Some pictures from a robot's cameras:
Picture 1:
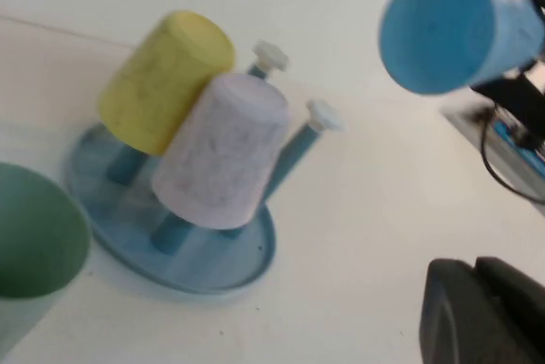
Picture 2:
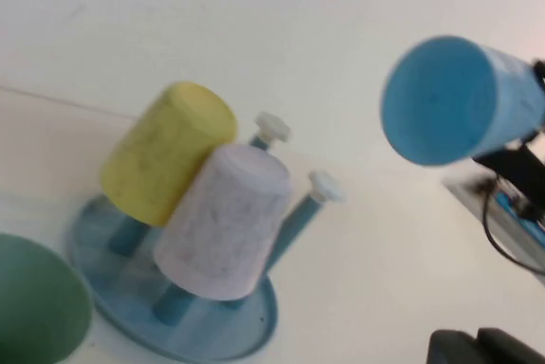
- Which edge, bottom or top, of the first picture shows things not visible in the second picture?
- Bottom.
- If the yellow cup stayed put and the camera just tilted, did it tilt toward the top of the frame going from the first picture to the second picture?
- Yes.
